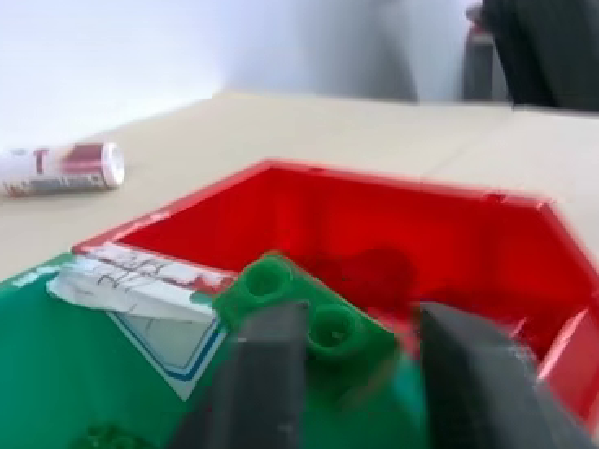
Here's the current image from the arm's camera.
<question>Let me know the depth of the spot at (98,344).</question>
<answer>9.2 inches.</answer>
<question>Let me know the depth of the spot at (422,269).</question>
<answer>11.8 inches.</answer>
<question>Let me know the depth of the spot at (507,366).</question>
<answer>2.8 inches.</answer>
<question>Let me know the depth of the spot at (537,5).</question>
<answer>37.6 inches.</answer>
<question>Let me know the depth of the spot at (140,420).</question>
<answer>9.1 inches.</answer>
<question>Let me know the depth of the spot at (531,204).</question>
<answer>10.3 inches.</answer>
